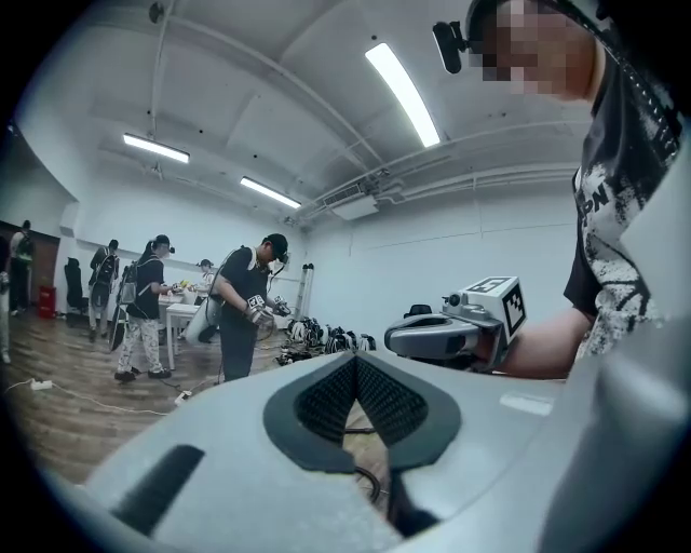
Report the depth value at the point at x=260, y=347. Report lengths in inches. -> 108.5 in.
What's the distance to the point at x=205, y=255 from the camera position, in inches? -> Around 114.9 in.
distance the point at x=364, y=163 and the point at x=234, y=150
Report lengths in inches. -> Roughly 95.2 in.
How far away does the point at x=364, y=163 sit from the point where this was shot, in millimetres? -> Depth: 2623 mm.
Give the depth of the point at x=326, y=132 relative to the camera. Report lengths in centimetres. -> 189.0 cm, roughly.
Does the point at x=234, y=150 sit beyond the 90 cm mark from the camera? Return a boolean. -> true
